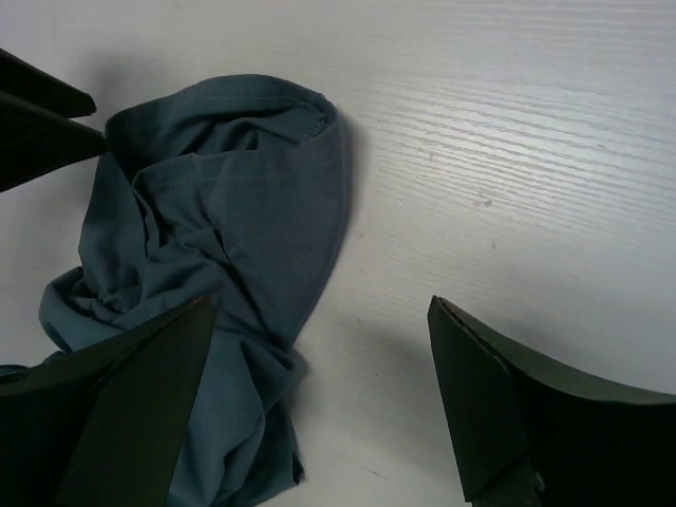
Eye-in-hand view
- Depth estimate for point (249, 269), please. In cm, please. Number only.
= 27.1
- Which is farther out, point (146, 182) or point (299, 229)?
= point (146, 182)
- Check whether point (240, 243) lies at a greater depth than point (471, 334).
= yes
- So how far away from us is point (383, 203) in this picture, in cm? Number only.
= 24.2
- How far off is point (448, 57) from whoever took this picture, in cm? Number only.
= 22.1
